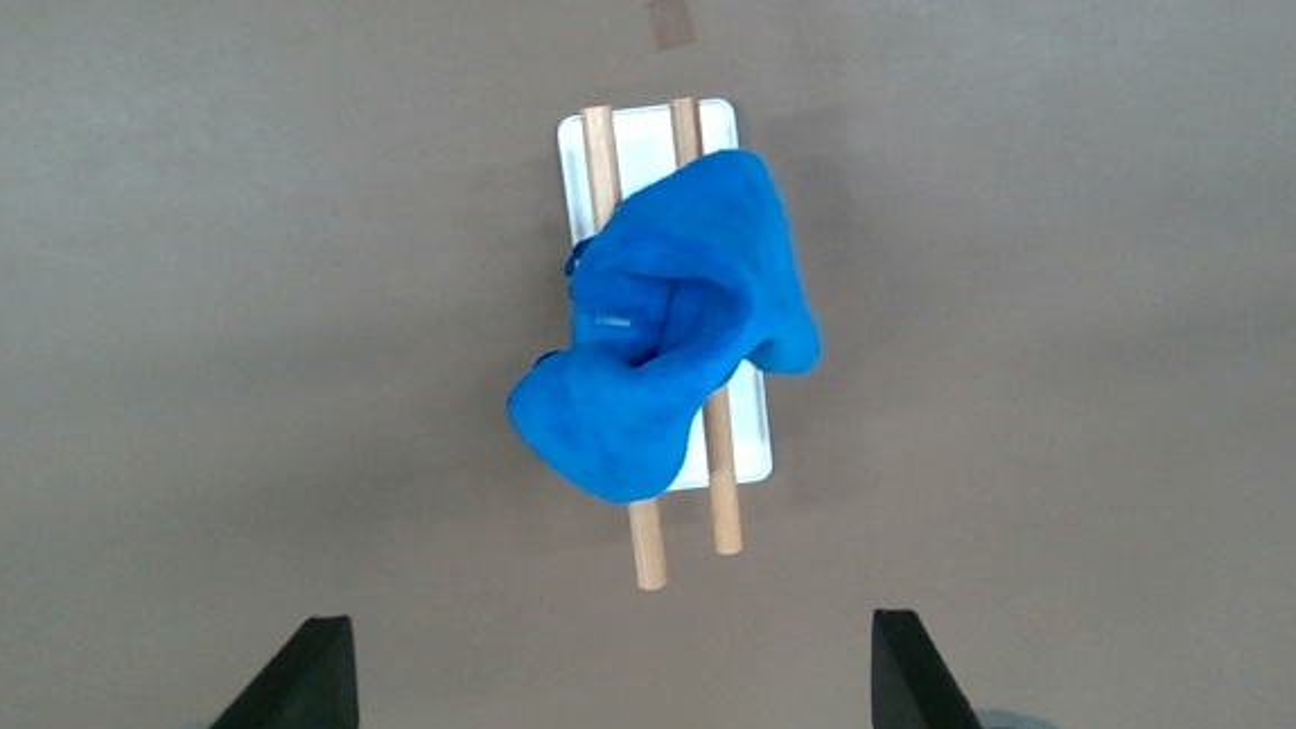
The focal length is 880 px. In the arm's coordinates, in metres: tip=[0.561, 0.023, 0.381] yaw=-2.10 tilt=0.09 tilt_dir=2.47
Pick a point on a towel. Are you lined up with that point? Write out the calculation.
Towel: pixel (667, 326)
Spot straight below the gripper: (654, 364)
Offset right in the image ≈ 0.006 m
Offset up in the image ≈ 0.010 m
Image right, in the arm's axes = (cos(yaw), sin(yaw)) = (cos(-2.10), sin(-2.10)) = (-0.505, -0.863)
Image up, in the arm's axes = (-sin(yaw), cos(yaw)) = (0.863, -0.505)
Move = offset right · image right + offset up · image up = 0.006 · (-0.505, -0.863) + 0.010 · (0.863, -0.505) = (0.006, -0.010) m
Target = tip + move = (0.561, 0.023) + (0.006, -0.010) = (0.567, 0.013) m
Length of the move = √(0.006² + (-0.010)²) = 0.012 m
Lined up (within 0.02 m)? 0.012 < 0.02, so yes
